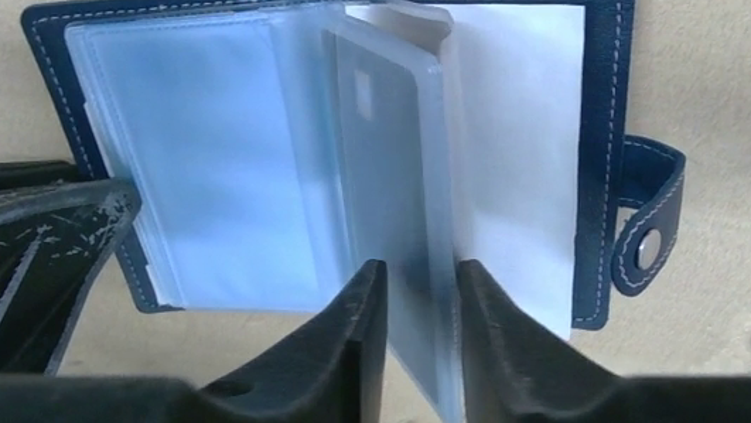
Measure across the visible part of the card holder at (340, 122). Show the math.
Real span ≈ 15.4 cm
Edge pixels: (138, 217), (682, 183)
Span in the image = √((682 - 138)² + (217 - 183)²) = 545 px
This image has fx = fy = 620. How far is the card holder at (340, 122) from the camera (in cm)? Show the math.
Distance = focal length · real span / span in the image = 620 · 15.4 / 545 = 17.5 cm
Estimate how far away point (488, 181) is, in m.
0.16
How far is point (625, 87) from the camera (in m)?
0.16
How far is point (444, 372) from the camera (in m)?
0.15
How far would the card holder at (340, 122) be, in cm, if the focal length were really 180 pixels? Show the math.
Distance = focal length · real span / span in the image = 180 · 15.4 / 545 = 5.1 cm
